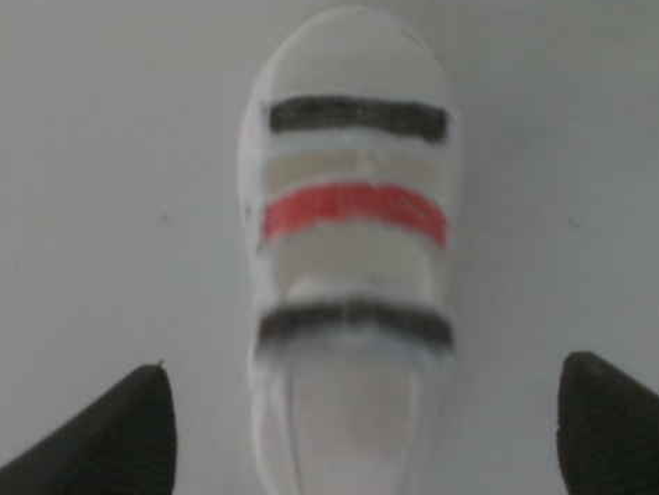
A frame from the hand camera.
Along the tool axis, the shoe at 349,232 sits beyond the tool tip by 3.8 cm.
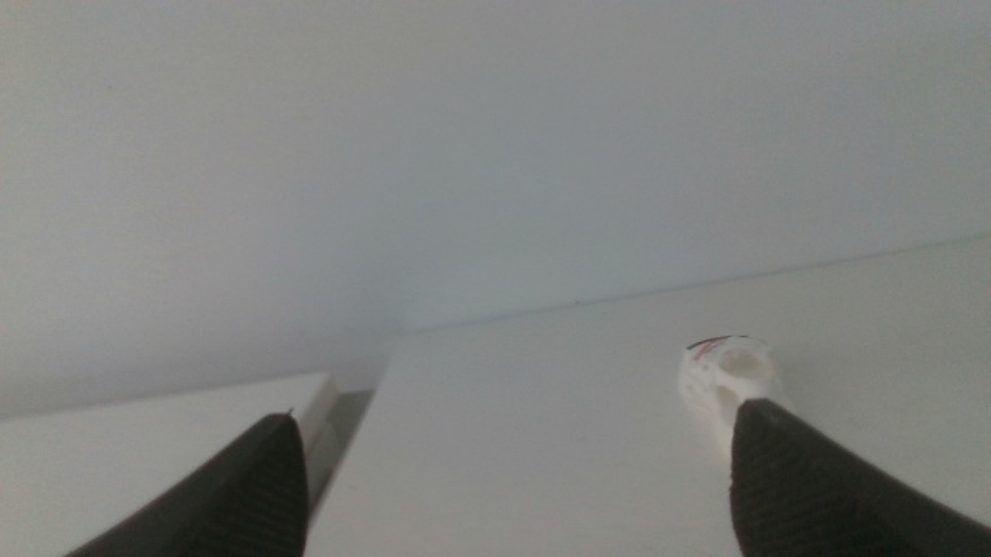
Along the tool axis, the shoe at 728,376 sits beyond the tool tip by 28.7 cm.
